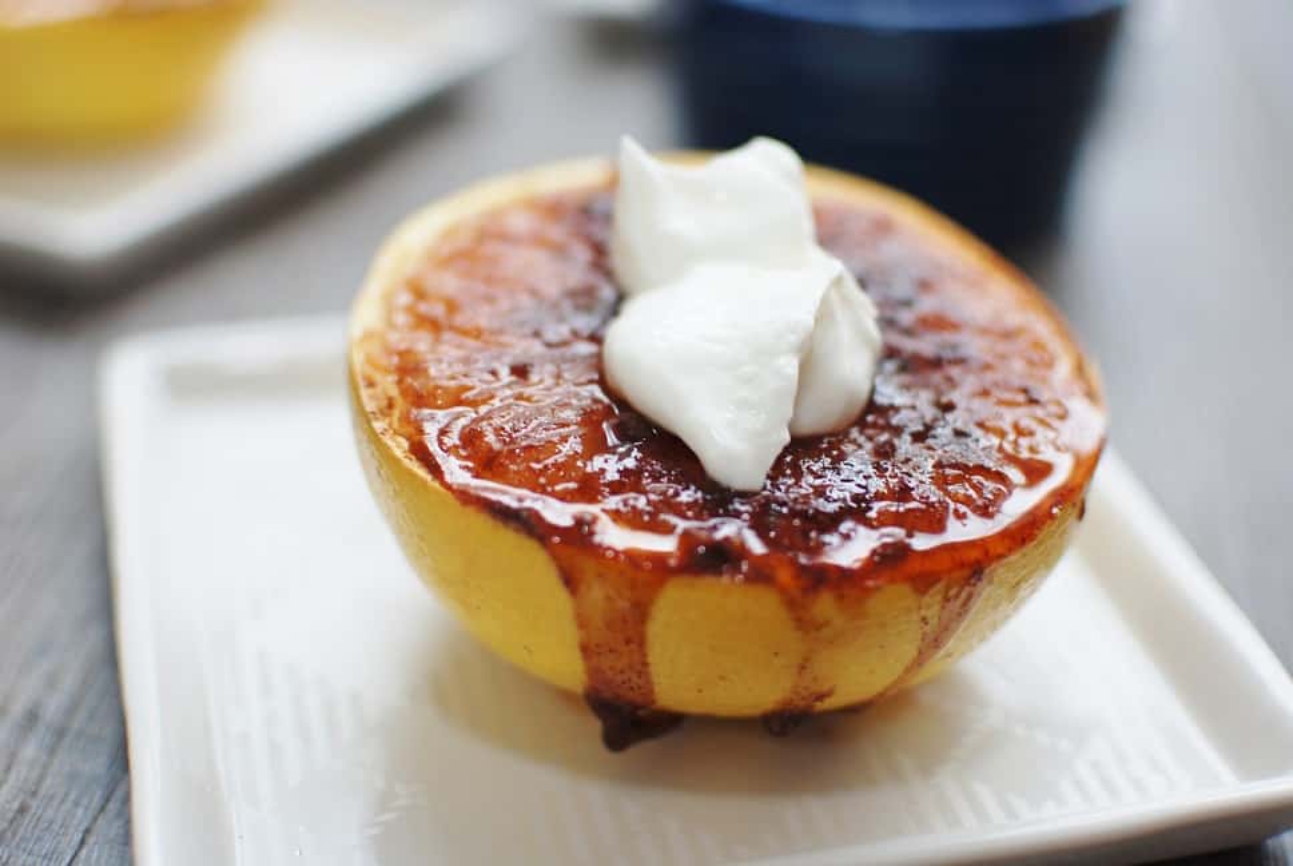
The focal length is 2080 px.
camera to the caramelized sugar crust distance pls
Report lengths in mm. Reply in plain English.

About 276 mm from the camera.

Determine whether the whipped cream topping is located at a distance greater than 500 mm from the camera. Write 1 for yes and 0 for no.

0

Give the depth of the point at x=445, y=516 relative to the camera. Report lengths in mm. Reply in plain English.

Roughly 276 mm.

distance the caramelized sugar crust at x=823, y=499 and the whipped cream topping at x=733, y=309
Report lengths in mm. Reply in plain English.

Roughly 29 mm in a straight line.

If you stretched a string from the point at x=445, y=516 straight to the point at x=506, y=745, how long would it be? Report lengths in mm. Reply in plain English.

Roughly 37 mm.

